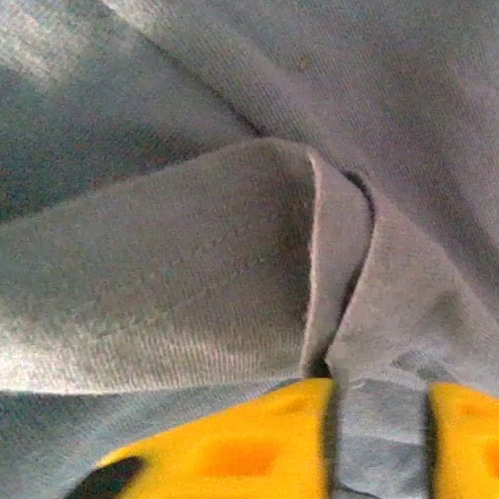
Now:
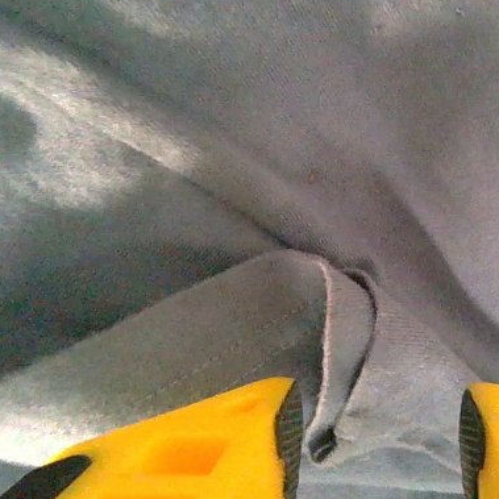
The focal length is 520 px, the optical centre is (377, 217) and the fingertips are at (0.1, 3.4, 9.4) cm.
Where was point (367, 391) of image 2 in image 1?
[363, 311]
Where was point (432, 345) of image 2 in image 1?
[438, 262]
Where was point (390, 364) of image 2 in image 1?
[389, 278]
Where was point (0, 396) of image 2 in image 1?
out of view
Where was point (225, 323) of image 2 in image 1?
[190, 221]
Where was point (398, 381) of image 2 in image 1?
[398, 299]
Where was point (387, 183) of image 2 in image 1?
[392, 82]
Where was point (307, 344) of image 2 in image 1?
[291, 250]
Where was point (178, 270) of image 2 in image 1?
[135, 157]
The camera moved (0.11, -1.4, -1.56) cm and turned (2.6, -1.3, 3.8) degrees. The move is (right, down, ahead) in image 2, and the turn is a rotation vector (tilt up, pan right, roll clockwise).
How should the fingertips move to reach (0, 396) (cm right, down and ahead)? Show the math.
In image 1: out of view, so can't triangulate
Depth ~ 9.4 cm
Right of the camera = (x - centre x) * depth / focal length = (0 - 377) * 9.4 / 520 = -6.8 cm
Down from the camera = (y - centre y) * depth / focal length = (396 - 217) * 9.4 / 520 = 3.2 cm
Offset = (right, down, depth) - fingertips = (-6.8, 3.2, 9.4) - (0.1, 3.4, 9.4) = (-6.9, -0.2, 0.0) cm
Would closing now pinch that exact spot? no
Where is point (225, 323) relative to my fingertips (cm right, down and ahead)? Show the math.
In image 1: (190, 221)
Lens distortion: small
With the camera's turn undone = (190, 221) rotated by (-2.6, 1.3, -3.8) degrees = (204, 256)
Disparity in y = 256 - 323 = -67 px
Pixels from centre = 256 - 217 = 39 px
Depth = (focal length * move down - pixels from centre * move ahead) / disparity = (520 * (-1.4) - 39 * (-1.56)) / (-67) = (-728 - (-60.84)) / (-67) = -667.16 / (-67) = 10.0 cm
Right of the camera = (x - centre x) * depth / focal length = (225 - 377) * 10.0 / 520 = -2.9 cm
Down from the camera = (y - centre y) * depth / focal length = (323 - 217) * 10.0 / 520 = 2.0 cm
Offset = (right, down, depth) - fingertips = (-2.9, 2.0, 10.0) - (0.1, 3.4, 9.4) = (-3.0, -1.4, 0.6) cm
Would closing now pinch that exact spot? maybe
